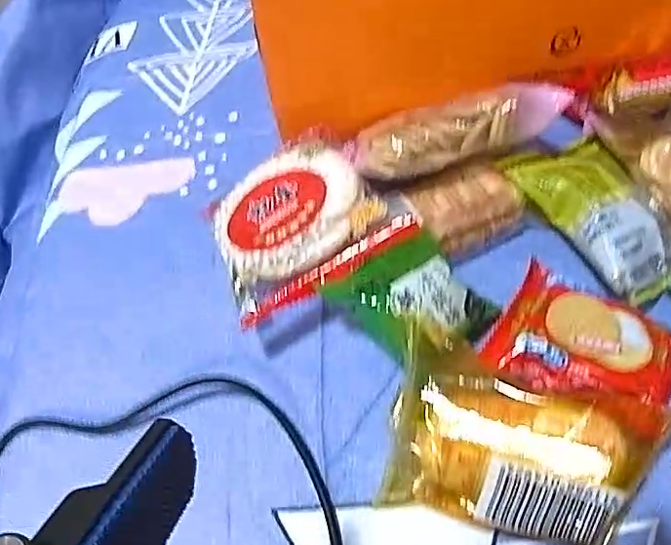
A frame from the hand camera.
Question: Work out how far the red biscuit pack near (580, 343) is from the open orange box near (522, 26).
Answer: 16.7 centimeters

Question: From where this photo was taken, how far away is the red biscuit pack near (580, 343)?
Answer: 22.1 centimeters

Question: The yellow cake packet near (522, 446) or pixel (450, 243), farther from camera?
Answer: Pixel (450, 243)

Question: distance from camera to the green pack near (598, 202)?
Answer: 25.0 centimeters

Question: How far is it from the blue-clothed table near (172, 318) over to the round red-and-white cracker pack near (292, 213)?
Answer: 7.9 centimeters

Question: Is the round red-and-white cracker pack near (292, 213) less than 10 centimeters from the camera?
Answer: No

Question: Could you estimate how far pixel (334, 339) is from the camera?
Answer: 26.6 centimeters

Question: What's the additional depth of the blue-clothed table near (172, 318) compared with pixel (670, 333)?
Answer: 6.0 centimeters

